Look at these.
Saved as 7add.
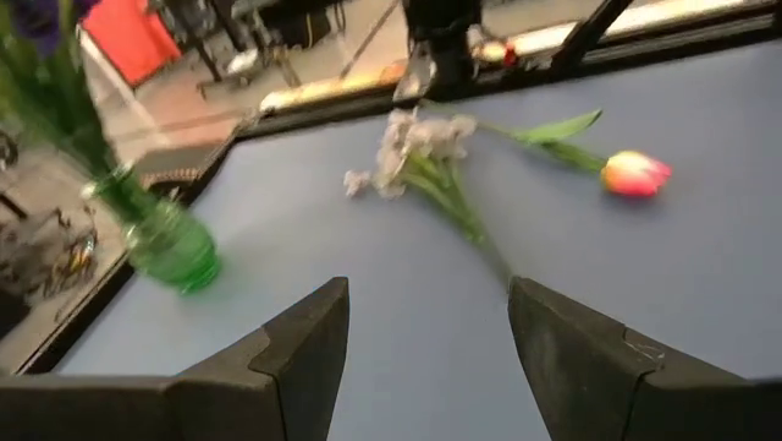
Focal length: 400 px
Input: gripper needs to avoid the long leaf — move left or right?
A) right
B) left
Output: B) left
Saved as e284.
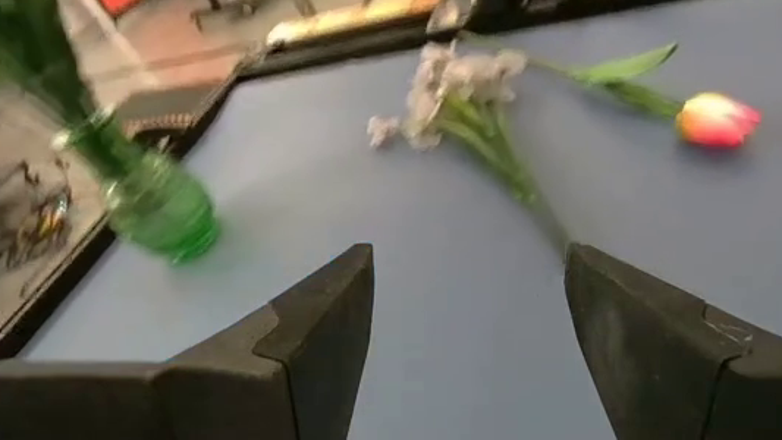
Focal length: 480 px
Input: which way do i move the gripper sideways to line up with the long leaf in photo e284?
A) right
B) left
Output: A) right
